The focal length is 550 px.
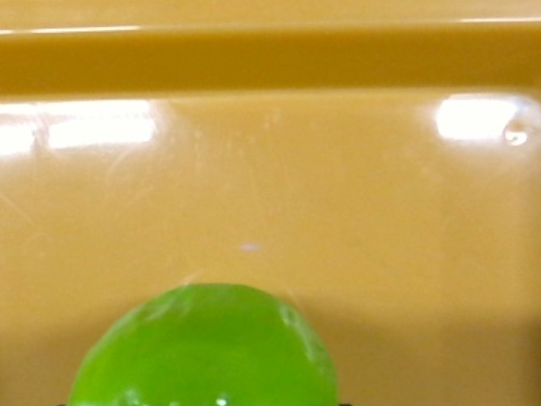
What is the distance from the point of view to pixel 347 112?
0.629 ft

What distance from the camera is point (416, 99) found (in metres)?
0.193

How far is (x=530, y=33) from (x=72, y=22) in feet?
0.452

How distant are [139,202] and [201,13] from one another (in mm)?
64

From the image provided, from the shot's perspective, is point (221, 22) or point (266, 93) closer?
point (221, 22)

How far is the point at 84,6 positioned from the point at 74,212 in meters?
0.066

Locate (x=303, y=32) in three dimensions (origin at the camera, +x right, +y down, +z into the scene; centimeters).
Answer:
(0.9, -5.1, 17.0)

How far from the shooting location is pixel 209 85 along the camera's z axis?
188 mm

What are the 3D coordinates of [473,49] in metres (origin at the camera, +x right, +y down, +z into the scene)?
(0.063, -0.047, 0.180)

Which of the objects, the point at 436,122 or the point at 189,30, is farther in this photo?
the point at 436,122

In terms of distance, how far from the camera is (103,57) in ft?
0.573

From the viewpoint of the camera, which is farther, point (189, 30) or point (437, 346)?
point (437, 346)

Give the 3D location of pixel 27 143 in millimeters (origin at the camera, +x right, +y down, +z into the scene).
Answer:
(-84, -20, 186)

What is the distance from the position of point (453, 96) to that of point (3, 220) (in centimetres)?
15.9

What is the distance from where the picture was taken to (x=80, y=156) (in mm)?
186

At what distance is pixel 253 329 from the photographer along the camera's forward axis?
122mm

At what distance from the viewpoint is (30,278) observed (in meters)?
0.183

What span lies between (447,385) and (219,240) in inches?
3.61

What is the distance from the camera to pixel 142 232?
0.186 meters

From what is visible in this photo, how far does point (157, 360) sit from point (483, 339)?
12.3 cm

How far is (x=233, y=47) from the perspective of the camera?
6.86 inches
